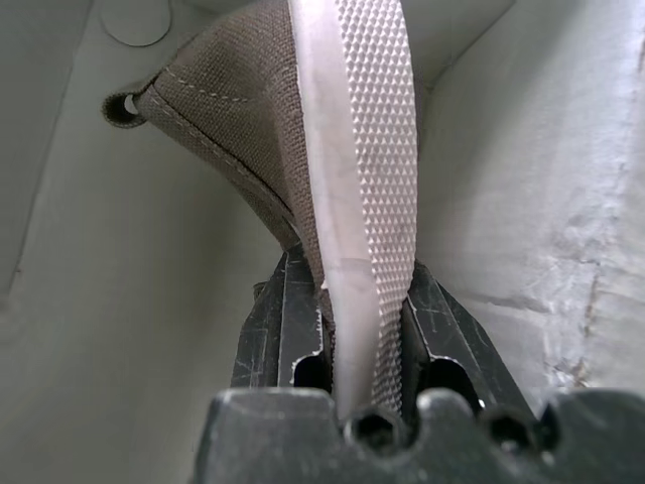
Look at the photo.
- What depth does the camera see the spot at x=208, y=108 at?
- The camera is 9.6 centimetres from the spot at x=208, y=108.
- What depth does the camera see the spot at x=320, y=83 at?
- The camera is 6.4 centimetres from the spot at x=320, y=83.
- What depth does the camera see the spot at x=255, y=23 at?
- The camera is 8.0 centimetres from the spot at x=255, y=23.
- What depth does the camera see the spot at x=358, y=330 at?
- The camera is 6.4 centimetres from the spot at x=358, y=330.
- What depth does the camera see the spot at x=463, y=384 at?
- The camera is 6.1 centimetres from the spot at x=463, y=384.
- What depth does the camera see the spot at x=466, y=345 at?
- The camera is 6.3 centimetres from the spot at x=466, y=345.
